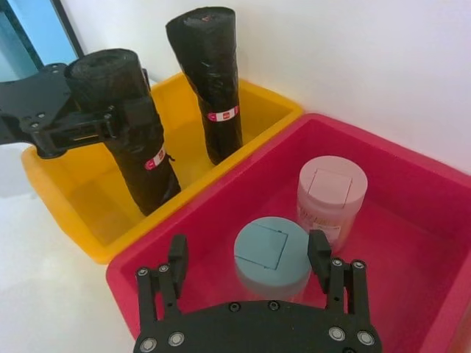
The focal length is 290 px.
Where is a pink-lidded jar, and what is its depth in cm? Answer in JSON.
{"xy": [331, 191], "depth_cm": 20.8}
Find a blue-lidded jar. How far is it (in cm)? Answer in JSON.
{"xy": [272, 265], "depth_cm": 17.2}
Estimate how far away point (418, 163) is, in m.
0.238
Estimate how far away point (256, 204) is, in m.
0.289
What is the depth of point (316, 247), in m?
0.156
